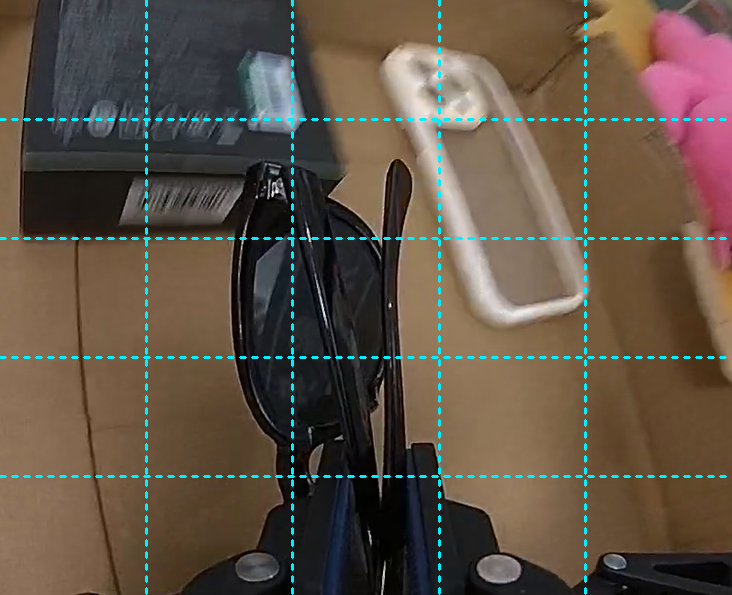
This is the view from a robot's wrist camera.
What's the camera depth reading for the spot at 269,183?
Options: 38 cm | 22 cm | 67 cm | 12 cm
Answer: 12 cm
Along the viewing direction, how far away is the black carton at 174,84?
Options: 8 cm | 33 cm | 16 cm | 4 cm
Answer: 16 cm
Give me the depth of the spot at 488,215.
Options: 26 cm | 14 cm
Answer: 26 cm
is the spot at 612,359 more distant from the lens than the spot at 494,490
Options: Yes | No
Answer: Yes
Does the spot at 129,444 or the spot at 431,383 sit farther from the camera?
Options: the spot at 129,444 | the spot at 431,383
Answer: the spot at 431,383
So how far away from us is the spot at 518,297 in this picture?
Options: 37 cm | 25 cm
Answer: 25 cm
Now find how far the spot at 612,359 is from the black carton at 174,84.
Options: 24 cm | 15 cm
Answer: 24 cm
